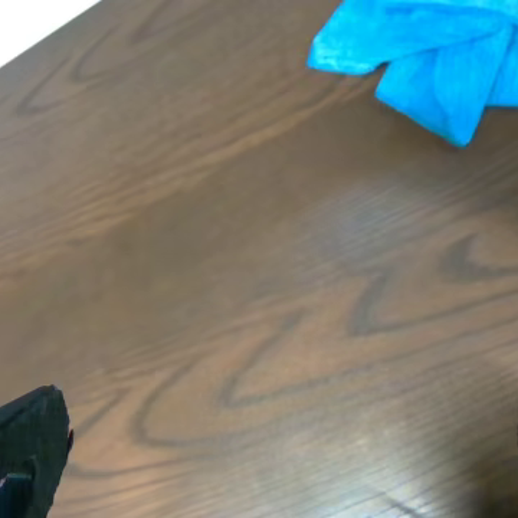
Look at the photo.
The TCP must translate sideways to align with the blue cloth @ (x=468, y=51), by 15.4 centimeters right.
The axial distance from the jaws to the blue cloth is 37.4 centimeters.
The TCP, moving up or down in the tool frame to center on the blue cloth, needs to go 6.6 centimeters up.
